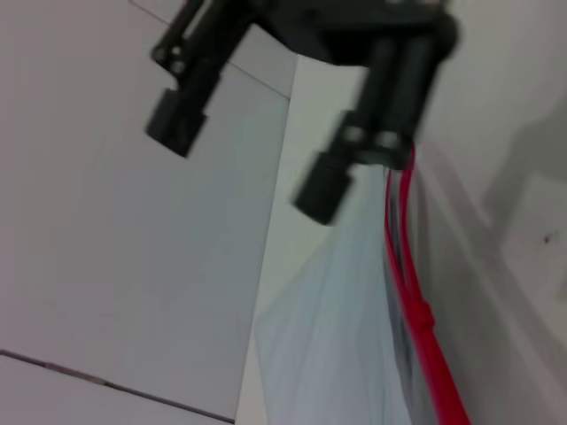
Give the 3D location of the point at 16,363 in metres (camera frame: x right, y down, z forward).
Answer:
(-0.159, 0.091, 0.333)

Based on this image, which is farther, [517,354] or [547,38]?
[547,38]

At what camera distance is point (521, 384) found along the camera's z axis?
222mm

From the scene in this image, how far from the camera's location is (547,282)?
0.232m

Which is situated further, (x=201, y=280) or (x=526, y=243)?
(x=201, y=280)

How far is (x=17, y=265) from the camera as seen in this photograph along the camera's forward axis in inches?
13.84

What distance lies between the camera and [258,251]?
1.578 ft

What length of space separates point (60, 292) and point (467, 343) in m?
0.257

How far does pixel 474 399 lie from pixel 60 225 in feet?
0.931

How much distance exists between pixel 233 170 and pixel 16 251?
19.8 centimetres

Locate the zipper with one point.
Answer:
[424, 340]

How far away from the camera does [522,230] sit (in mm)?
257

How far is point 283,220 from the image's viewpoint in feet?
1.582

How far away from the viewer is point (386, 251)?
0.325m

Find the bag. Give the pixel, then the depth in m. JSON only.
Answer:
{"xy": [337, 346], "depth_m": 0.338}

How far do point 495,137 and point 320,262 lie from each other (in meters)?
0.155

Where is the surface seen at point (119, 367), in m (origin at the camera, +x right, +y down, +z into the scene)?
(-0.108, 0.104, 0.371)

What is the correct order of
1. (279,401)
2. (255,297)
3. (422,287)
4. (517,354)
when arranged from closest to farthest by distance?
(517,354), (422,287), (279,401), (255,297)

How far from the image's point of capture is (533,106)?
0.287 metres
